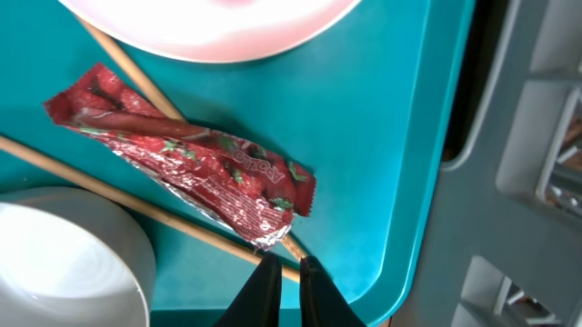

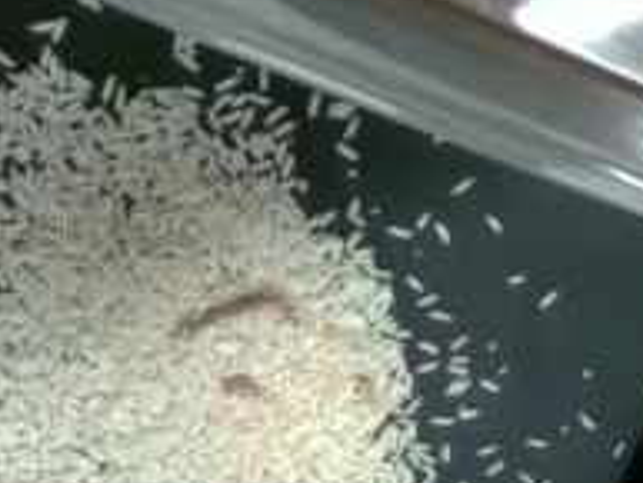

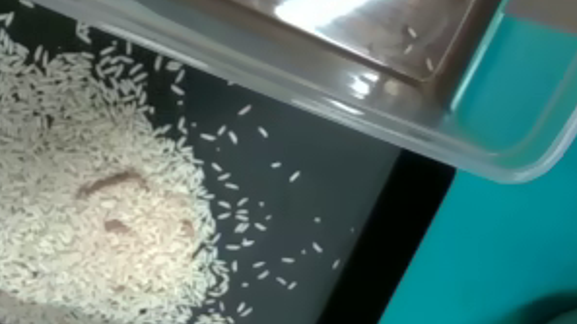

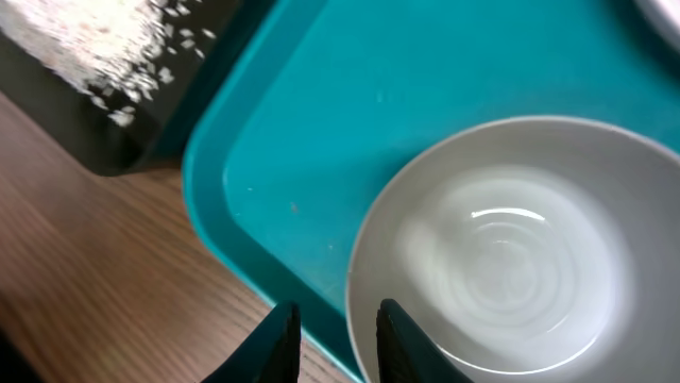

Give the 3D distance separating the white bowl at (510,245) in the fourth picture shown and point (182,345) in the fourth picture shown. 18.1 cm
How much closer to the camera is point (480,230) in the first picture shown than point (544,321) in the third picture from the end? 15.7 cm
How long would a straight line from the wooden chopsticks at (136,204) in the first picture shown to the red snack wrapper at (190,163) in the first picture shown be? 5.3 cm
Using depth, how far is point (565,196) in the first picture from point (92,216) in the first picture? 20.2 cm
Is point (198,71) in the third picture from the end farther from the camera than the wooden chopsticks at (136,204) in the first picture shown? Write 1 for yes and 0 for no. 1
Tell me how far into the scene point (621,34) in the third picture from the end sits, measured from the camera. 27.6 cm
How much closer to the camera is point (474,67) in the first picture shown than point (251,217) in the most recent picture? 3.3 cm
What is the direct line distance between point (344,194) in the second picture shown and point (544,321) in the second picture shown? 6.6 cm
